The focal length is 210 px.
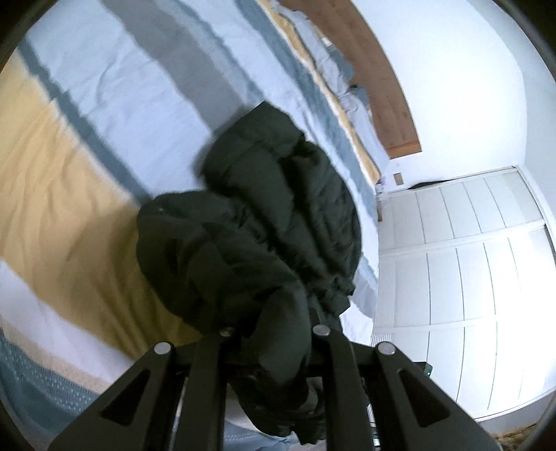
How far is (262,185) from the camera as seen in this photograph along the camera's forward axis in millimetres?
330

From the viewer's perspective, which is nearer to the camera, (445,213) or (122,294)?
(122,294)

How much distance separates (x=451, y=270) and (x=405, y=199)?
92.9 centimetres

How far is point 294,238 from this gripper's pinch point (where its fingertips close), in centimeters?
23.9

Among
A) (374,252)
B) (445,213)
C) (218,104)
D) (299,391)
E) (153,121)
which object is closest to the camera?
(299,391)

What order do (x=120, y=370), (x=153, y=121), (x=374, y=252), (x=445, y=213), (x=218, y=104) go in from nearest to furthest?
1. (x=120, y=370)
2. (x=153, y=121)
3. (x=218, y=104)
4. (x=374, y=252)
5. (x=445, y=213)

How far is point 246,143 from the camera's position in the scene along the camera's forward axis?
1.097 ft

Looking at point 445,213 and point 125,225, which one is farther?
point 445,213

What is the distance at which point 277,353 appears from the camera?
0.067 metres

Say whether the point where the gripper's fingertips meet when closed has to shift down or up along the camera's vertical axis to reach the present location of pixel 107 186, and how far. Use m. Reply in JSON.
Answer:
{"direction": "up", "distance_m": 0.095}

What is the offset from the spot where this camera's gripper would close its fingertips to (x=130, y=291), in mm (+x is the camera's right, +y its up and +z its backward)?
(-167, -32, -69)

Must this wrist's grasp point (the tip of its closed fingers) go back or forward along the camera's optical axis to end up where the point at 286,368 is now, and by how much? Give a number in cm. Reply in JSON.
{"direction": "back", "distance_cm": 6.4}

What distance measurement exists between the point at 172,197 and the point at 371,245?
3.668ft

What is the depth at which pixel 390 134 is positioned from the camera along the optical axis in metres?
1.545

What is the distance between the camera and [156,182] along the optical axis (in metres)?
0.263

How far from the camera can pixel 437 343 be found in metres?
1.105

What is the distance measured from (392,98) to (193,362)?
193.8 centimetres

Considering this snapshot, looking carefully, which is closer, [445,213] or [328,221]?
[328,221]

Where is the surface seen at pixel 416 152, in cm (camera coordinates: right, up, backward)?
(131.8, 75.5, -157.0)

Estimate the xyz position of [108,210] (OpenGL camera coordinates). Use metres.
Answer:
(-0.206, 0.028, -0.204)

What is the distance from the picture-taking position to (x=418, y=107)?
4.107 feet

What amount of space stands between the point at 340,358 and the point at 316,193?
35.8 centimetres

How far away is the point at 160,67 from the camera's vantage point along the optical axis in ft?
0.858

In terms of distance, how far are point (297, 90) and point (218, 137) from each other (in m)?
0.566

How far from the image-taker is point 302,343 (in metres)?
0.075

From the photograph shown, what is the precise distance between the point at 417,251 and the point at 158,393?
6.709 feet

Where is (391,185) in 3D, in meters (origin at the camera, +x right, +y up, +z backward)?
(1.261, 0.520, -2.032)
